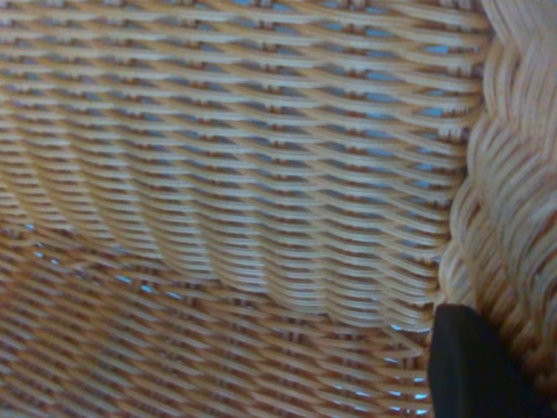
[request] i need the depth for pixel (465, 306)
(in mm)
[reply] 120
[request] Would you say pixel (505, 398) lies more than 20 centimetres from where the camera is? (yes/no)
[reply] No
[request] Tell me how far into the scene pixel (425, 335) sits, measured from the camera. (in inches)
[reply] 7.3
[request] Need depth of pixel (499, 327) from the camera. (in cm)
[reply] 10.6
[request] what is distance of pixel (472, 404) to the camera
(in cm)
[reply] 8.6
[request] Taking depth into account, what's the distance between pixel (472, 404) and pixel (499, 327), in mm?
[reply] 25
